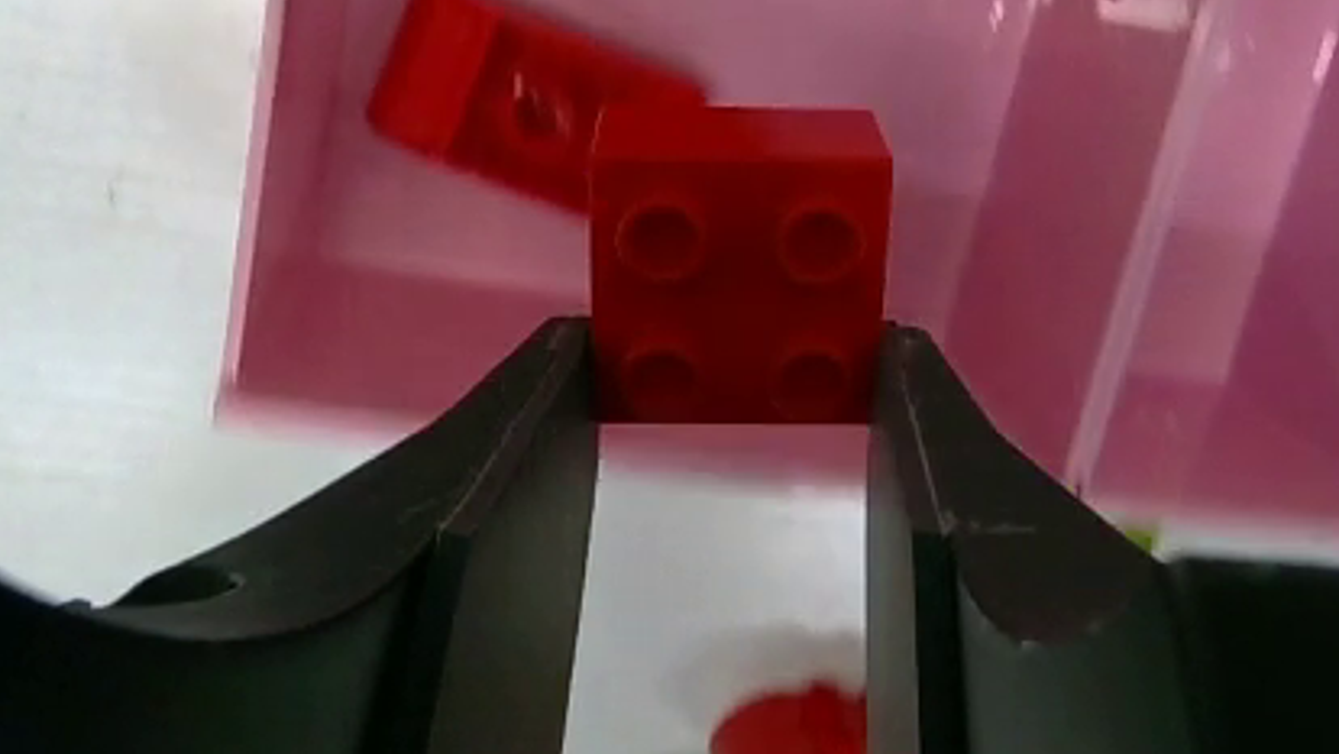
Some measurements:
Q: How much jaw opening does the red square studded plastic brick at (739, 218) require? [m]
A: I'd put it at 0.032 meters.
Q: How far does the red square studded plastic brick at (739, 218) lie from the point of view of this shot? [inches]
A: Around 5.3 inches.
